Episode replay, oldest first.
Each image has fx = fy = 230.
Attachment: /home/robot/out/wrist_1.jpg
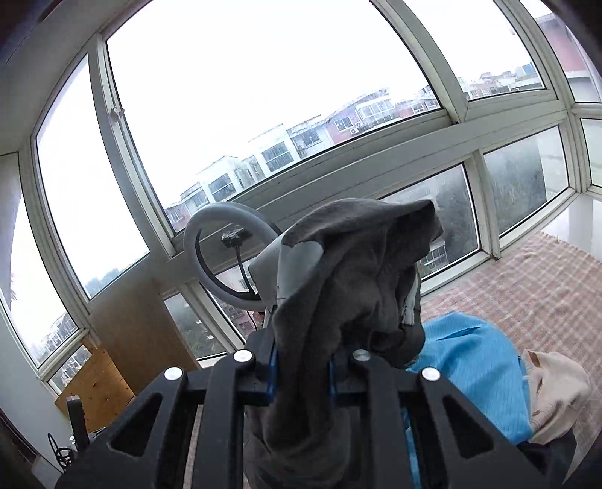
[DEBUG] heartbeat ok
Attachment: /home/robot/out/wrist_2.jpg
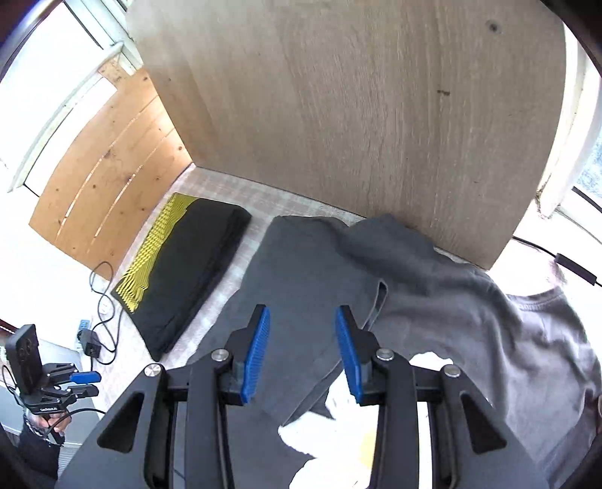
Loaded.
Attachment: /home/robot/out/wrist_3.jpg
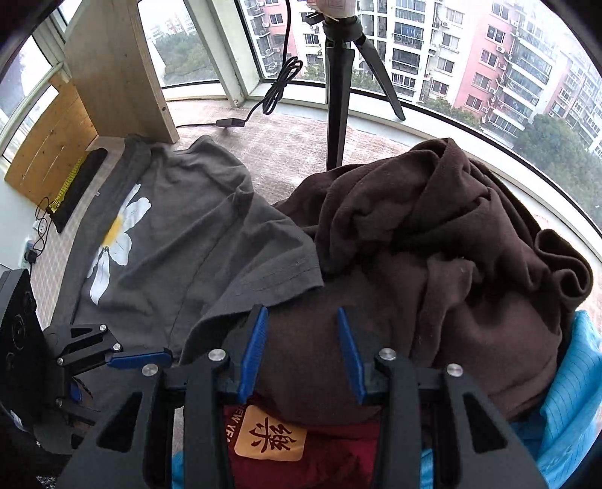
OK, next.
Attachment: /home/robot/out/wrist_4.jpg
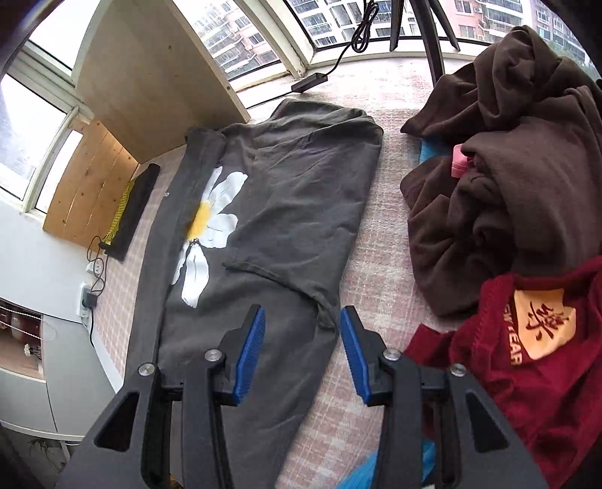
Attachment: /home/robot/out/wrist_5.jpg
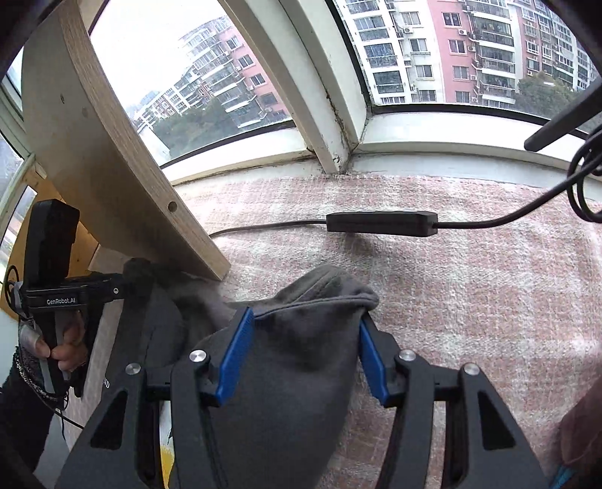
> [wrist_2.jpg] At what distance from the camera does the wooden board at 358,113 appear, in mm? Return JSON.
{"estimate_mm": 157}
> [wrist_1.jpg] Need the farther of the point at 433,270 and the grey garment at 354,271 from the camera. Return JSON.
{"estimate": "point at 433,270"}
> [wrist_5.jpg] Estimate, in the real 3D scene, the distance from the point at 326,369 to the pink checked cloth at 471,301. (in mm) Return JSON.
{"estimate_mm": 92}
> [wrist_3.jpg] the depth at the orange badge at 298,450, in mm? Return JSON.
{"estimate_mm": 121}
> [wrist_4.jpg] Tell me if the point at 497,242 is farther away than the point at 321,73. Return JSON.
{"estimate": false}
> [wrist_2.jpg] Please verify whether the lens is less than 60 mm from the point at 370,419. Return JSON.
{"estimate": false}
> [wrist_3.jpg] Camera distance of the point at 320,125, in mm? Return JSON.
{"estimate_mm": 310}
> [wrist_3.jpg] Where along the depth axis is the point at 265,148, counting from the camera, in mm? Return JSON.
{"estimate_mm": 307}
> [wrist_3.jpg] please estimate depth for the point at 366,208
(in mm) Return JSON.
{"estimate_mm": 129}
